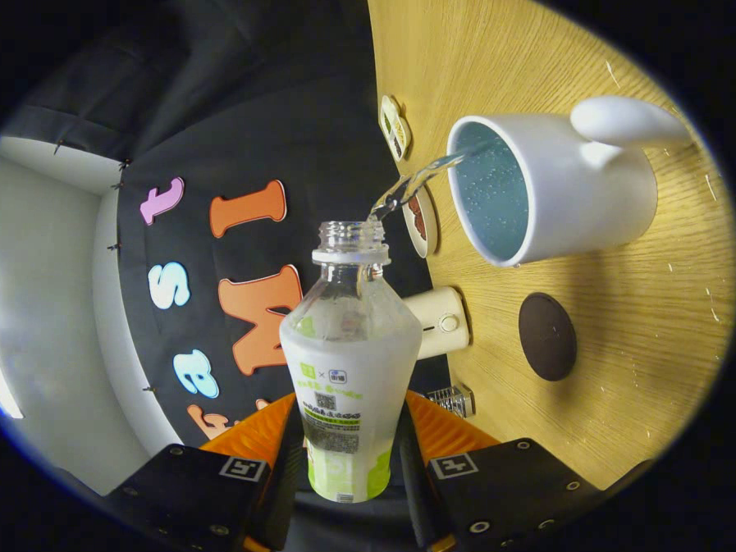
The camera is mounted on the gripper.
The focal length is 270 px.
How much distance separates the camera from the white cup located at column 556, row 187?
7.7 cm
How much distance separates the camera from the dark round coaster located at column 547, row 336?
22.5 cm
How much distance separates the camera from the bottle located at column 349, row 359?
8.6 cm
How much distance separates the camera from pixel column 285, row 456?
7.8 cm
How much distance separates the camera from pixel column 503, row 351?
34.0 cm
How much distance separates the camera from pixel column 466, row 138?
11.6 cm
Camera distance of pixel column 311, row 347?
8.7 cm
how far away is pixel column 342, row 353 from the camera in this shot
8.5 cm
